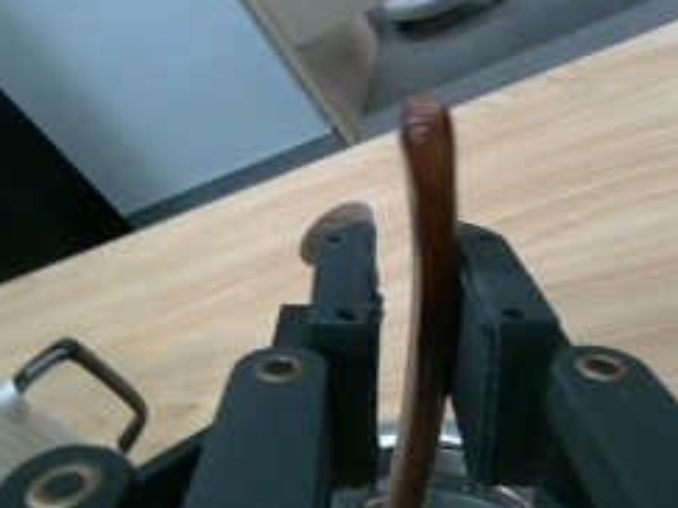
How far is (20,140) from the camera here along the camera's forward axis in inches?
59.08

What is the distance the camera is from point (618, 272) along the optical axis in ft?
0.758

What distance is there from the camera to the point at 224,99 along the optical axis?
5.326 ft

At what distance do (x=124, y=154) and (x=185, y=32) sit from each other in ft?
1.507

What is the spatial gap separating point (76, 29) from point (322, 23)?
0.628 m

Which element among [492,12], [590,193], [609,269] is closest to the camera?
[609,269]

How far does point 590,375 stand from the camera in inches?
2.75

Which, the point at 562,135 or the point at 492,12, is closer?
the point at 562,135

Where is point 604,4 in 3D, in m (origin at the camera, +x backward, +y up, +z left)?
(-1.454, 0.618, -0.656)

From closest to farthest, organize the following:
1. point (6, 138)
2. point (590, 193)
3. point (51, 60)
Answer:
1. point (590, 193)
2. point (6, 138)
3. point (51, 60)

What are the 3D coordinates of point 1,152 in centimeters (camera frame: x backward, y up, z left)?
(-150.6, 25.3, 83.3)

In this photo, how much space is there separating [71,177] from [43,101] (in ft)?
0.902

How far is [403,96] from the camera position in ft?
5.541

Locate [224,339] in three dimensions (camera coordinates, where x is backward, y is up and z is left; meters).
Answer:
(-0.341, -0.047, 0.063)

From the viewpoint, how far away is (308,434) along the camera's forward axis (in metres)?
0.061

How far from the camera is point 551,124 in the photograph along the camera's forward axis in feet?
1.027

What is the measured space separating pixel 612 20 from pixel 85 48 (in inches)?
51.68

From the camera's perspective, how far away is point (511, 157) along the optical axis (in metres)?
0.312

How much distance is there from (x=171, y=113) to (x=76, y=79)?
0.852 feet

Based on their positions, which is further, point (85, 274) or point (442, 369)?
point (85, 274)

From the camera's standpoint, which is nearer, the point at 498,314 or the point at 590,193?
the point at 498,314

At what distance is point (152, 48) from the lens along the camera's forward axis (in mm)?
1543

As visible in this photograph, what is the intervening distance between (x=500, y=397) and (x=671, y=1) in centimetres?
155.0
